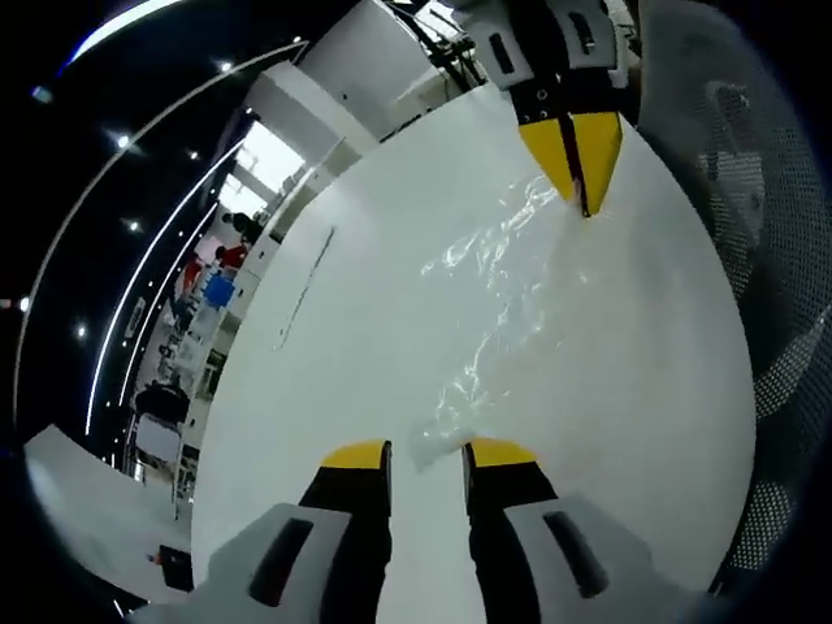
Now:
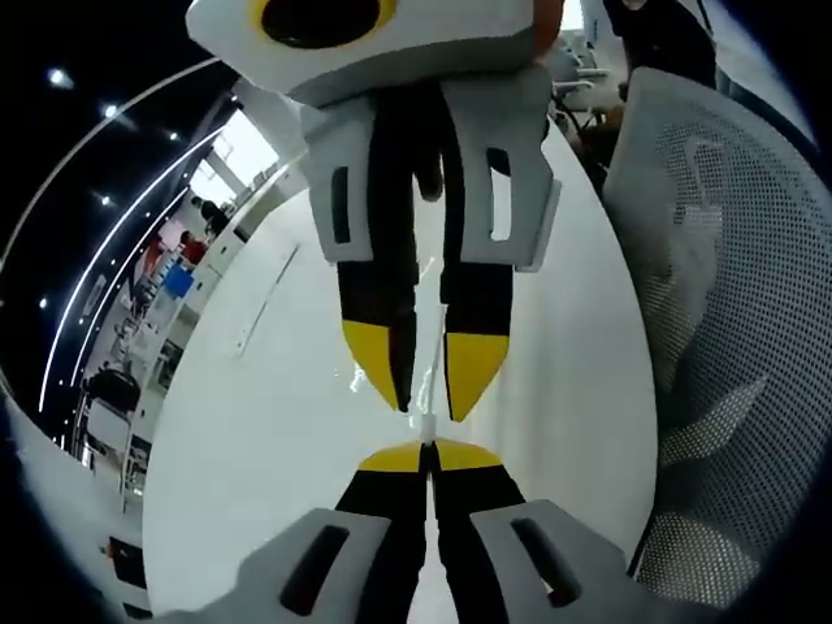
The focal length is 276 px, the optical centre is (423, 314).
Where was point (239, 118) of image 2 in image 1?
[259, 130]
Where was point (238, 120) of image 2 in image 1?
[258, 131]
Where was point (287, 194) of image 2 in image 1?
[318, 190]
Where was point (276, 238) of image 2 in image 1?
[311, 226]
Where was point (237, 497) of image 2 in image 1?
[279, 490]
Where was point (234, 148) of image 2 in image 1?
[258, 159]
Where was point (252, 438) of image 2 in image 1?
[295, 426]
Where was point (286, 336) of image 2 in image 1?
[328, 316]
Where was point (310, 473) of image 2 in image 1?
hidden
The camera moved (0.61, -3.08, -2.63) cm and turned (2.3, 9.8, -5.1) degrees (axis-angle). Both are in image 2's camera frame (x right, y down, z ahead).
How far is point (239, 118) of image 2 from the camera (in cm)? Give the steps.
In image 1: (259, 130)
Lens distortion: too large to triangulate
Depth ≈ 288.4 cm
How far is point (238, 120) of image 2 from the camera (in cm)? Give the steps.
In image 1: (258, 131)
Lens distortion: too large to triangulate
Depth ≈ 290.8 cm
